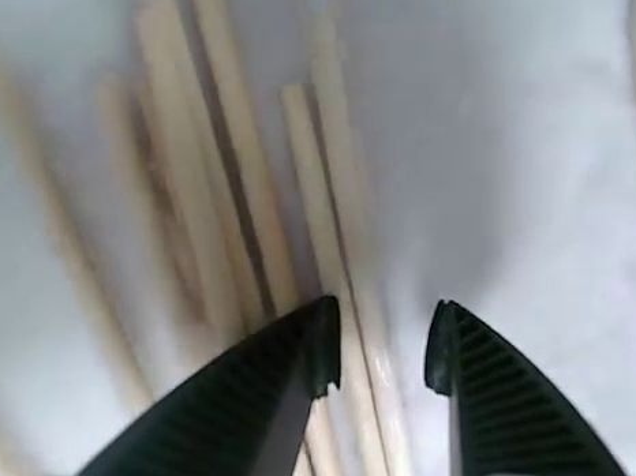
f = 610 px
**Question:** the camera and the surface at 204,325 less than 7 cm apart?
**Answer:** No.

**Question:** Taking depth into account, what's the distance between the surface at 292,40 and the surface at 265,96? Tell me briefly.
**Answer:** The straight-line distance between the surface at 292,40 and the surface at 265,96 is 12 mm.

